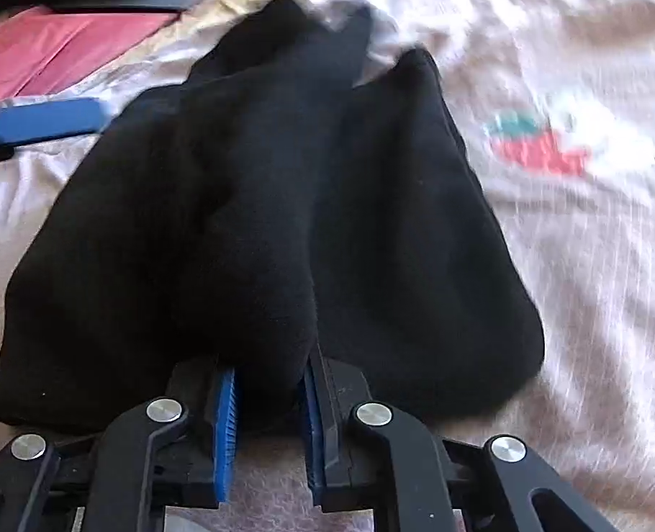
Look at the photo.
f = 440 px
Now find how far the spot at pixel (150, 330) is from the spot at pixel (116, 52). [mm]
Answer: Around 901 mm
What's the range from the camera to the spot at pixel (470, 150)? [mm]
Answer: Around 219 mm
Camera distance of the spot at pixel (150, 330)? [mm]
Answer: Around 129 mm
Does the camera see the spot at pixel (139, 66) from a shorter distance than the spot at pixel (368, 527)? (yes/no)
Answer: No
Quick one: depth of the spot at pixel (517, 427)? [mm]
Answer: Around 115 mm
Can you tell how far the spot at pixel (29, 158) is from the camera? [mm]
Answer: Around 388 mm
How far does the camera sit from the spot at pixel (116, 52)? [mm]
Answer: Around 787 mm
